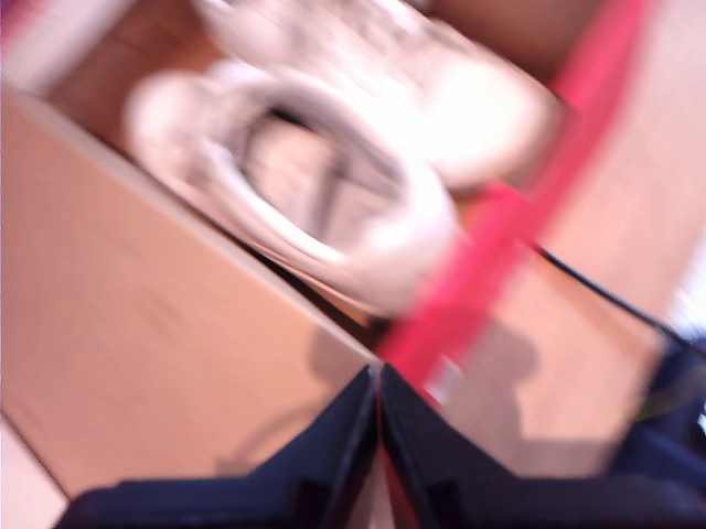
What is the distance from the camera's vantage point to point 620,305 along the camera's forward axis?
0.265m

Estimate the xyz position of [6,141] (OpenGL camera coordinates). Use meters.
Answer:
(-0.208, 0.077, -0.289)

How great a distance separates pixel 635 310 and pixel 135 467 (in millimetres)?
268

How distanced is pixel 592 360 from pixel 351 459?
0.207 metres

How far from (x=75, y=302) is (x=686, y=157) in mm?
355

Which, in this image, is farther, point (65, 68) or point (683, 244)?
point (65, 68)

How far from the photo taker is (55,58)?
1.138 ft

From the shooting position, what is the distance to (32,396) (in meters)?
0.297

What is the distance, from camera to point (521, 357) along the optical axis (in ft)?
0.874

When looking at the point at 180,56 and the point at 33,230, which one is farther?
the point at 180,56

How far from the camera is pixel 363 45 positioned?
1.053ft

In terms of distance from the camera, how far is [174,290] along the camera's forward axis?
0.754ft

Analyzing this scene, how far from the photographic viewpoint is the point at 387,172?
0.889 ft

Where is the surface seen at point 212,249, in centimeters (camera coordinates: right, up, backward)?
(-6.7, 1.1, -21.8)

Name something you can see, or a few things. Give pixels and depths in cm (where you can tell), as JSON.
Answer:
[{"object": "white shoe", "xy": [332, 187], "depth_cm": 30.0}, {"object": "box wall", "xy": [485, 277]}]

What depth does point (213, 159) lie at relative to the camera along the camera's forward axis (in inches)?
10.34

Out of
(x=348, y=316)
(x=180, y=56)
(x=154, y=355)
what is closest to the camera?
(x=154, y=355)

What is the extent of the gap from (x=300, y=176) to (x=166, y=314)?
0.378ft
